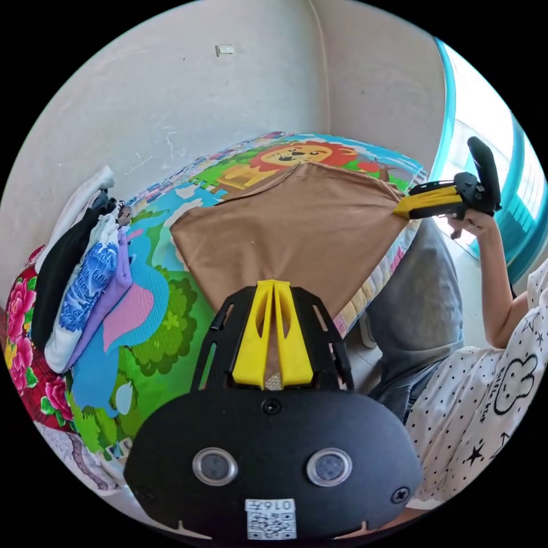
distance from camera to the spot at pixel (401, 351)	358 mm.
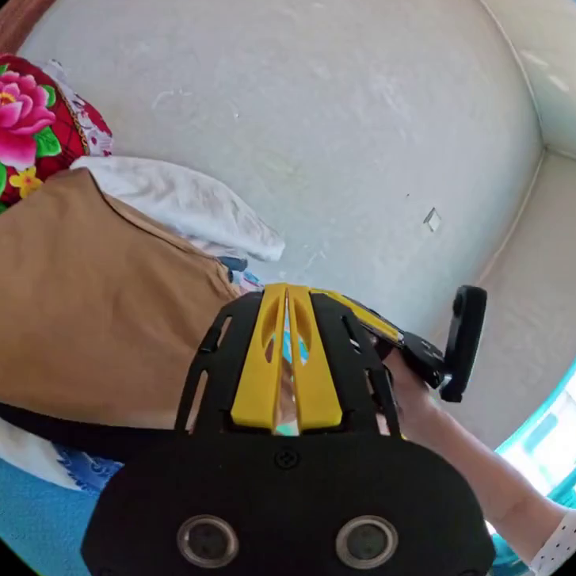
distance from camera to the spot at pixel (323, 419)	62 mm.
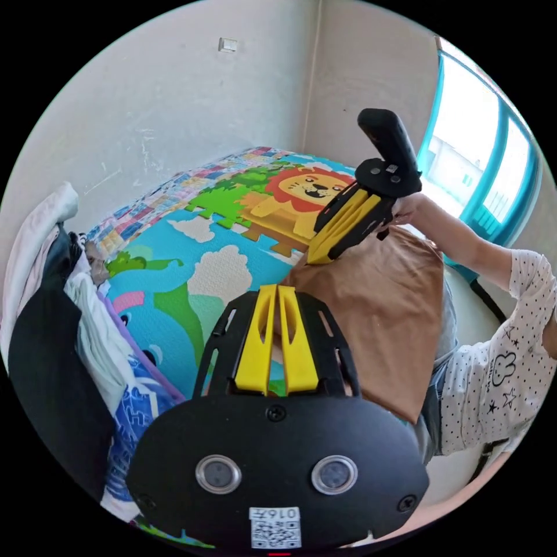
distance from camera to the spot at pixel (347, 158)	1441 mm.
